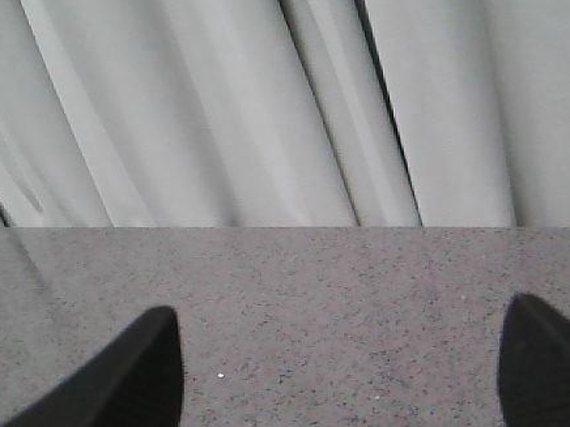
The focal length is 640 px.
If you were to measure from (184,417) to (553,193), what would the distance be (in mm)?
380

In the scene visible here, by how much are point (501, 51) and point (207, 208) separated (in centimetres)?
40.4

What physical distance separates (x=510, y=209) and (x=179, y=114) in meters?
0.383

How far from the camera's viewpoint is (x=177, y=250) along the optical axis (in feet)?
2.552

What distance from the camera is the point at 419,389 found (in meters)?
0.463

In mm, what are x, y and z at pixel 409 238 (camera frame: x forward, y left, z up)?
(639, -126, -25)

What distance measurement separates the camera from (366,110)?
1.980 feet

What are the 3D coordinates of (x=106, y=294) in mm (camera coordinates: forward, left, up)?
(737, 195, -88)

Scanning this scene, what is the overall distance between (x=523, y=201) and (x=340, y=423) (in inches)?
11.28

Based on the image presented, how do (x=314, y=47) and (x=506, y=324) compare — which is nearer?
(x=506, y=324)

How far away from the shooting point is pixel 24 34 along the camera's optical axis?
2.565 feet

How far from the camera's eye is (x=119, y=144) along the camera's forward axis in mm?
779

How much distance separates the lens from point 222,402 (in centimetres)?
52.1

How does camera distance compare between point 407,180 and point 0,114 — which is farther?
point 0,114

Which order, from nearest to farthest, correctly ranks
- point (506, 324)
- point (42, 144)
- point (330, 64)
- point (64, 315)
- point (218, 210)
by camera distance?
point (506, 324) < point (330, 64) < point (64, 315) < point (218, 210) < point (42, 144)

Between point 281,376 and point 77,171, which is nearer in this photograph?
point 281,376

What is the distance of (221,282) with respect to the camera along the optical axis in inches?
26.75

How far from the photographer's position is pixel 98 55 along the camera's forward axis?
0.717 metres

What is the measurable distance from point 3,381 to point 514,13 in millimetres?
578

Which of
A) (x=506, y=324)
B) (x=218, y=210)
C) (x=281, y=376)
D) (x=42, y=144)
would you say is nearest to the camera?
(x=506, y=324)

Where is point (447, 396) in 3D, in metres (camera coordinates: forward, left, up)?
(0.449, -0.114, -0.127)

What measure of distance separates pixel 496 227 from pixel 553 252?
0.071 metres

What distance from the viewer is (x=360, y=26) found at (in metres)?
0.573
